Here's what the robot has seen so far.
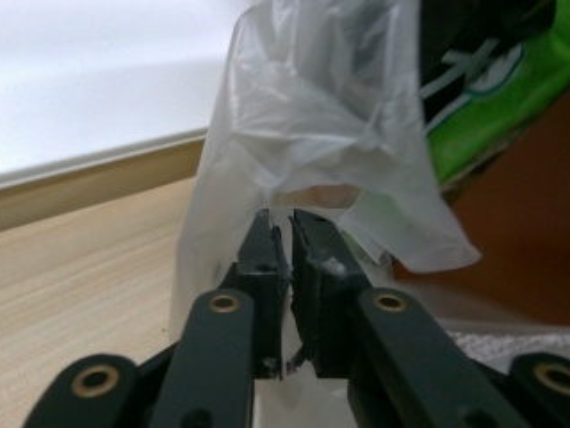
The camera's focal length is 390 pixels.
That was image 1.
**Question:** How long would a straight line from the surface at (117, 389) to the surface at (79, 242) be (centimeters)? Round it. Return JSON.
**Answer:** {"result_cm": 13}

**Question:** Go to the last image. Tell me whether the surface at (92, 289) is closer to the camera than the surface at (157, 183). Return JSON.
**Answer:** {"result": true}

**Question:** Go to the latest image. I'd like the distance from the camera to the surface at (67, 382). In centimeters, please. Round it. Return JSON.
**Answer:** {"result_cm": 5}

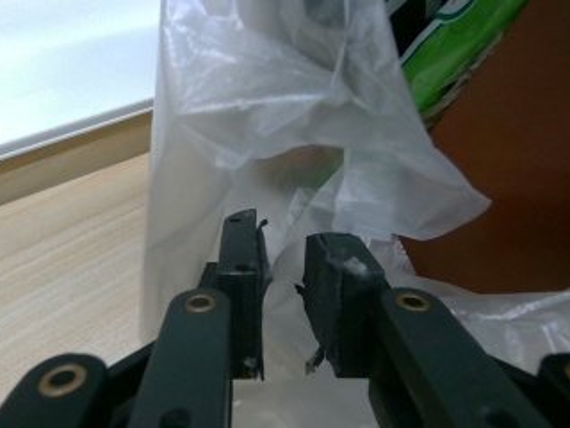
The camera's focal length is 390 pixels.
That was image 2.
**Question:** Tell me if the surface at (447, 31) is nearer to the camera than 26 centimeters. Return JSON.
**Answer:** {"result": true}

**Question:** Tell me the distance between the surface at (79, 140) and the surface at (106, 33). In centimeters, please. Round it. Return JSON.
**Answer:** {"result_cm": 10}

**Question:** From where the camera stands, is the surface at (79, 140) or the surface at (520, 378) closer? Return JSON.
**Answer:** {"result": "surface at (520, 378)"}

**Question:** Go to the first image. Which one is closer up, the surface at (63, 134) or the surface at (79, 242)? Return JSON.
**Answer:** {"result": "surface at (79, 242)"}

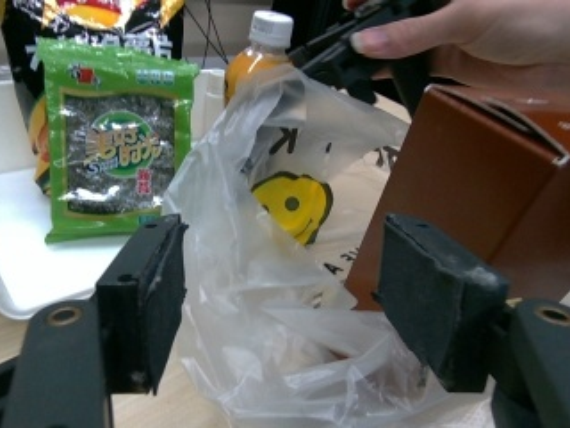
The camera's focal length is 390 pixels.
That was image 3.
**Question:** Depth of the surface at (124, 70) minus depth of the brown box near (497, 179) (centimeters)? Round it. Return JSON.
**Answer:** {"result_cm": 16}

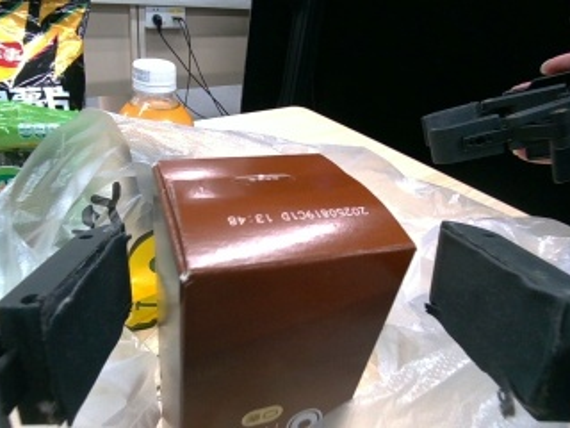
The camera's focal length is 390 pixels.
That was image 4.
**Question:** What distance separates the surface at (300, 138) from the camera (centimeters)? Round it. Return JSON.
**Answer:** {"result_cm": 63}

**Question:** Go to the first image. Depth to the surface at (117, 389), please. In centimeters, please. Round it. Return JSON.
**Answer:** {"result_cm": 5}

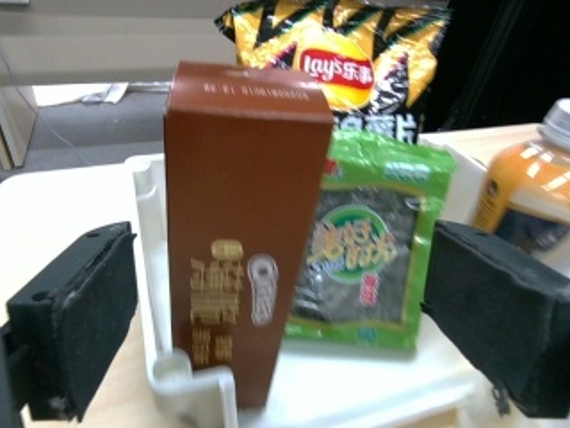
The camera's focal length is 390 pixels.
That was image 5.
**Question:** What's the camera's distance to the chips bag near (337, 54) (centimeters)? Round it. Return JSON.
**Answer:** {"result_cm": 26}

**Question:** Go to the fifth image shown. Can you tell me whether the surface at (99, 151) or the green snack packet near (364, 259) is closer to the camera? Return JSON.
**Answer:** {"result": "green snack packet near (364, 259)"}

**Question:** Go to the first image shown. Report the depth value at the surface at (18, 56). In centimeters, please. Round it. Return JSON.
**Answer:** {"result_cm": 21}

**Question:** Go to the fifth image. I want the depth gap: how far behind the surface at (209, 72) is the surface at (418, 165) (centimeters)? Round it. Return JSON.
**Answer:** {"result_cm": 12}

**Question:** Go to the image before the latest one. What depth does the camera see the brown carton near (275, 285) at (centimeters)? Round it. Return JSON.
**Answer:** {"result_cm": 8}

